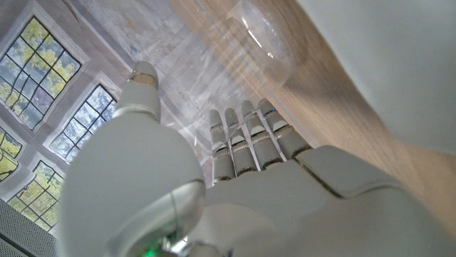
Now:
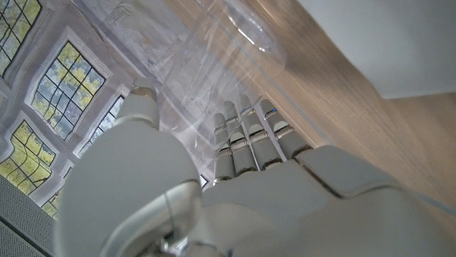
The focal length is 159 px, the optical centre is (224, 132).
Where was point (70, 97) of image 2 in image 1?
[38, 82]
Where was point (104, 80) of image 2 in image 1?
[80, 65]
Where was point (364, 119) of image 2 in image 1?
[361, 143]
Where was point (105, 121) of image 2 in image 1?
[82, 111]
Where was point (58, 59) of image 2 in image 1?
[21, 37]
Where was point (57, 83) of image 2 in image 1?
[21, 65]
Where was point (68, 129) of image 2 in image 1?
[36, 118]
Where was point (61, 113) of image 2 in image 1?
[27, 100]
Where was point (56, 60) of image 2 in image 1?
[19, 38]
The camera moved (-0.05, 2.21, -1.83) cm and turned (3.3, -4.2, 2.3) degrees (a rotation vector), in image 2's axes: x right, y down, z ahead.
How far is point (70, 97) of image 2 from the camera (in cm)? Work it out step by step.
Match in image 1: (38, 82)
Lens distortion: small
With the camera's turn undone = (38, 82) rotated by (-3.3, 4.2, -2.3) degrees = (64, 102)
Disparity in x = 64 - 70 = -6 px, too small to triangulate
Depth ~ 54.2 cm
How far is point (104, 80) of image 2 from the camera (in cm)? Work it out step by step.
Match in image 1: (80, 65)
Lens distortion: small, but non-square pixels can throw off triangulation
Depth ~ 52.5 cm
